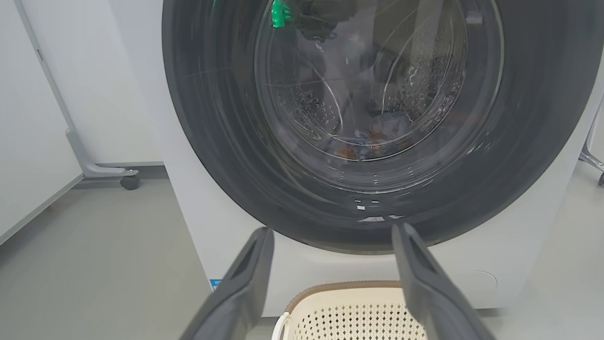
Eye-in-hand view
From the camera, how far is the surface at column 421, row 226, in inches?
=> Around 14.9 inches
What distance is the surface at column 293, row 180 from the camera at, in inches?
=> Around 14.5 inches
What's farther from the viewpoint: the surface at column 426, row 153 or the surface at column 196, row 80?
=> The surface at column 426, row 153
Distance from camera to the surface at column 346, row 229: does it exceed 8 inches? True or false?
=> True
